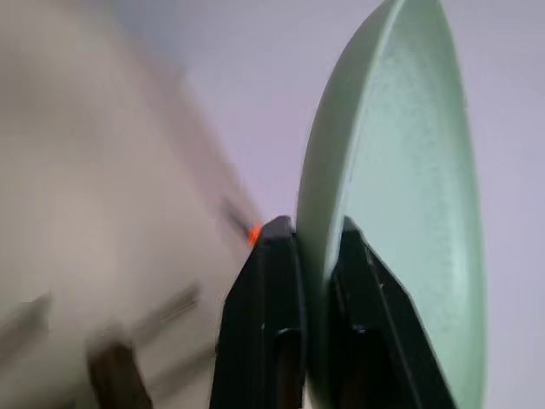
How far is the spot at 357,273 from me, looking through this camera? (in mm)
About 66 mm.
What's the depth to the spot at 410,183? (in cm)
About 17.7 cm.
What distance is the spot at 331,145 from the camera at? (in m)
About 0.072 m.
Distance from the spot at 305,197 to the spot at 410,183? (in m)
About 0.119 m.
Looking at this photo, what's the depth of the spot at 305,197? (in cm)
About 7.7 cm.
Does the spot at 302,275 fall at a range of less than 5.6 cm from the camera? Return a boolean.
False
